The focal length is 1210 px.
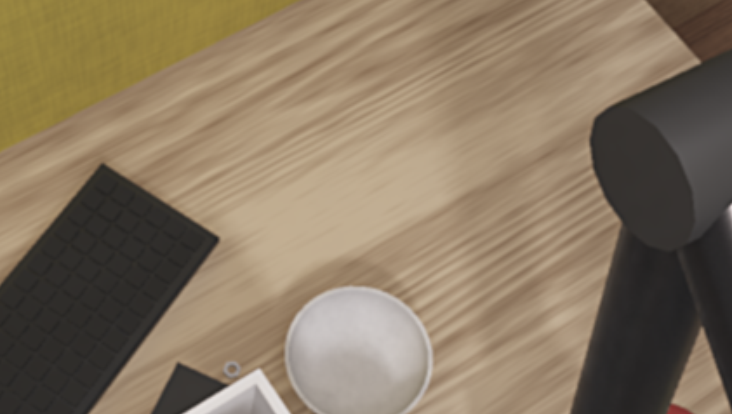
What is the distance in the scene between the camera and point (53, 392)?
985mm

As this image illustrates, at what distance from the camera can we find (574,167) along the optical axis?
1.162 meters

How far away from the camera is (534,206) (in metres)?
1.138

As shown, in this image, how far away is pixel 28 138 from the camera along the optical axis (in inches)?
43.25

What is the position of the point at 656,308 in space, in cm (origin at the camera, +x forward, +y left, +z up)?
(63.6, -14.9, -5.3)

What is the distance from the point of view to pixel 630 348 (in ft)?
2.198

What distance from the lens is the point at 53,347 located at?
3.275 feet

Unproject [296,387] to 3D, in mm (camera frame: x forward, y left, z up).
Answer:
(994, 57, -148)

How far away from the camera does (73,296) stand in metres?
1.020

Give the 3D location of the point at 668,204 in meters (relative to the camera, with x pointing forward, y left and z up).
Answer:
(0.551, -0.135, 0.001)

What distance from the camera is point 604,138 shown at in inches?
22.66

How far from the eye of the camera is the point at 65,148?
1099 mm
